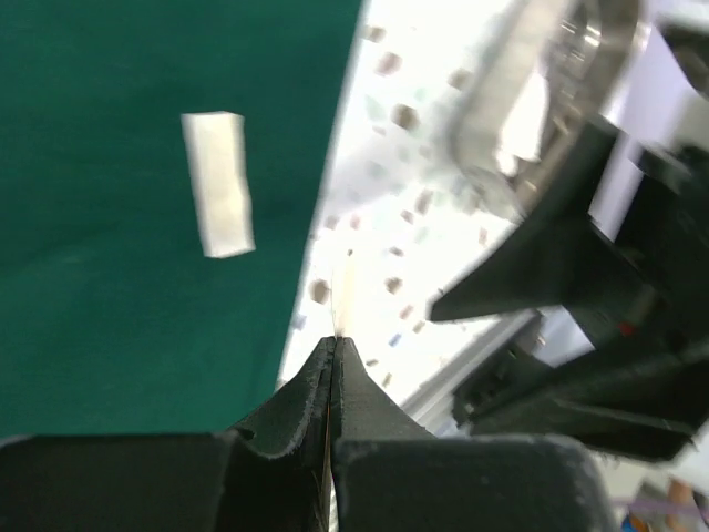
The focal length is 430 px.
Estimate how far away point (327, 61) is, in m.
0.228
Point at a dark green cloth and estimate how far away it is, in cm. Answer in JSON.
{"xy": [131, 333], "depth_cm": 20.5}
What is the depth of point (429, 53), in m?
0.284
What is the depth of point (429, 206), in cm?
34.3
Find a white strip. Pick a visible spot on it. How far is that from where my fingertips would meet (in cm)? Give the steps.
Where the fingertips would meet: pixel (337, 341), depth ≈ 14.8 cm
White strip: pixel (213, 133), depth ≈ 19.7 cm
Forward = object depth - fingertip depth = 19.7 - 14.8 = 4.9 cm
Right of the fingertips ≈ -6.0 cm
Down from the fingertips ≈ -8.7 cm
Distance = sqrt(forward^2 + right^2 + down^2) = sqrt(4.9^2 + (-6.0)^2 + (-8.7)^2) = 11.6 cm
